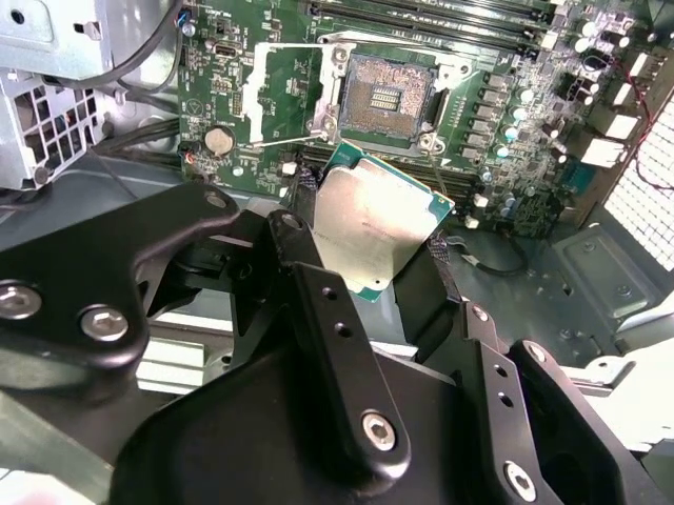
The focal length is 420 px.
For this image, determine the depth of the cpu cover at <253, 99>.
Approximately 9.5 inches.
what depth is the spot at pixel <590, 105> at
Approximately 11.2 inches.
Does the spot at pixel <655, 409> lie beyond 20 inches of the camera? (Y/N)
N.
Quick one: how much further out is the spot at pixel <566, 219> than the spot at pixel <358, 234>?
Approximately 6.5 inches.
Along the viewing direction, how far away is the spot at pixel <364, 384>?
Approximately 2.8 inches.
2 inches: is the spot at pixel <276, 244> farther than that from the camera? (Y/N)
Y.
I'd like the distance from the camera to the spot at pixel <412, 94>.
Approximately 11.2 inches.
